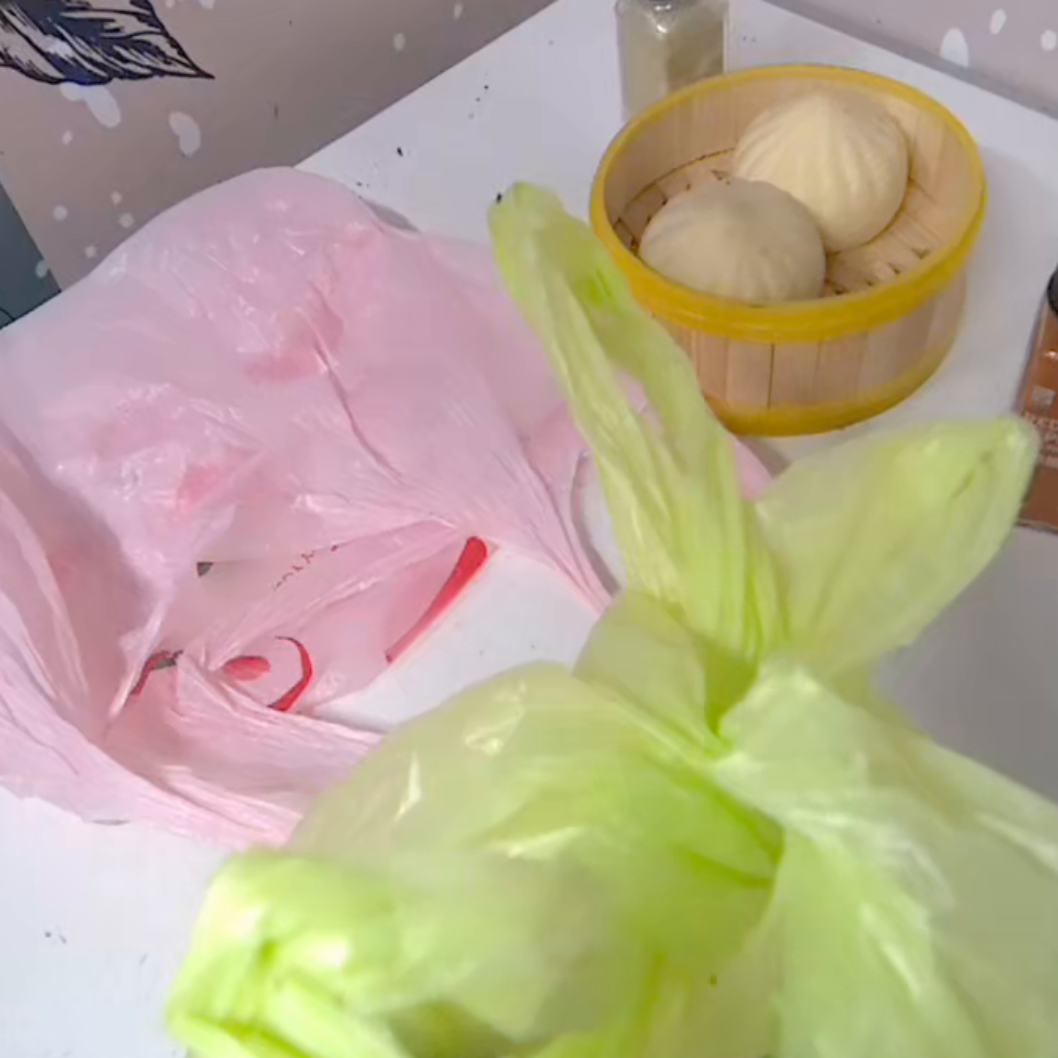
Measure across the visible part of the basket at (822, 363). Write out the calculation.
Actual size ≈ 17.1 cm
Edge pixels: (709, 79), (918, 385)
Apparent size = √((918 − 709)² + (385 − 79)²) = 371 px
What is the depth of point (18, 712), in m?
0.368
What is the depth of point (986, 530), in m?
0.164
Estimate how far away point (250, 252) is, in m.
0.544
